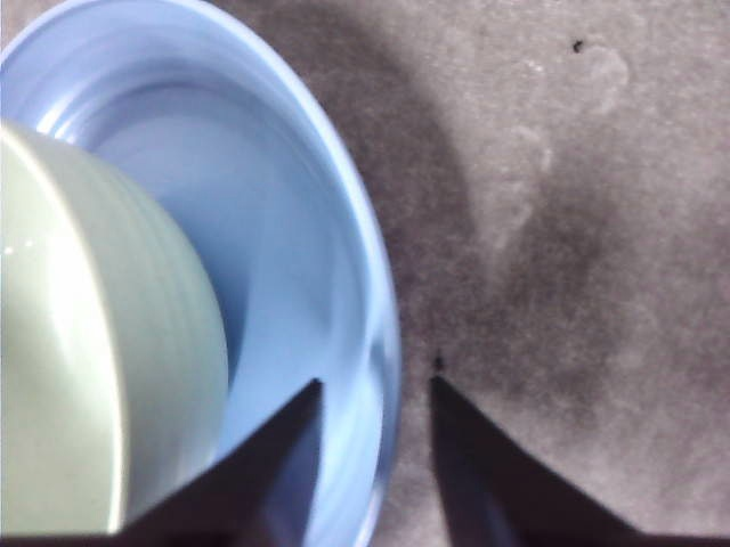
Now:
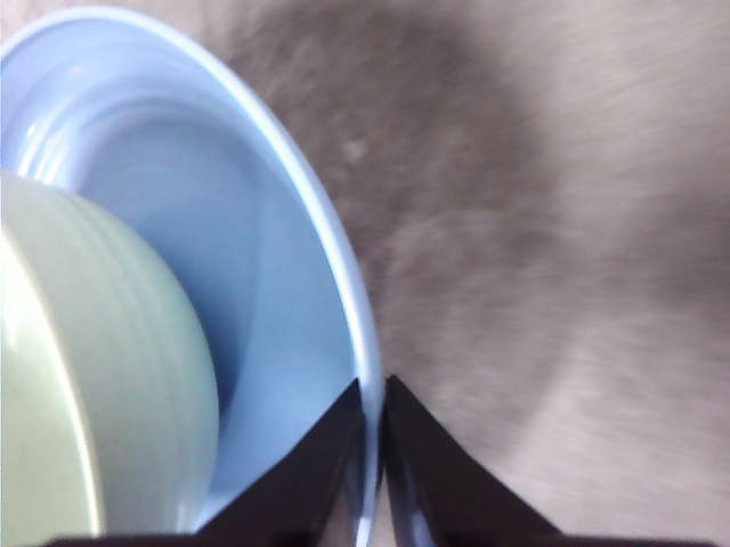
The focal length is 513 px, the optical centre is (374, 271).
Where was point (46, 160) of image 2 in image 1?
out of view
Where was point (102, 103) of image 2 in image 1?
out of view
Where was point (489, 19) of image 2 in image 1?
out of view
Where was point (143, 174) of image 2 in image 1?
out of view
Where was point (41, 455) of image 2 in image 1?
out of view
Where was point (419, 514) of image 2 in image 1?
on the gripper
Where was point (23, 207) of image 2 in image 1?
out of view
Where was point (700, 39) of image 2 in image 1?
out of view
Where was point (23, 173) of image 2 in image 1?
out of view
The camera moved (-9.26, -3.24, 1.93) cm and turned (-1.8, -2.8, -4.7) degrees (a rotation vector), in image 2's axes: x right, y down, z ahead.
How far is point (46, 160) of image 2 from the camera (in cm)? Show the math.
Same point in image 1: out of view, so can't triangulate
Depth ≈ 16.2 cm
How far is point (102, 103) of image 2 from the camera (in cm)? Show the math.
Same point in image 1: out of view, so can't triangulate
Depth ≈ 14.8 cm
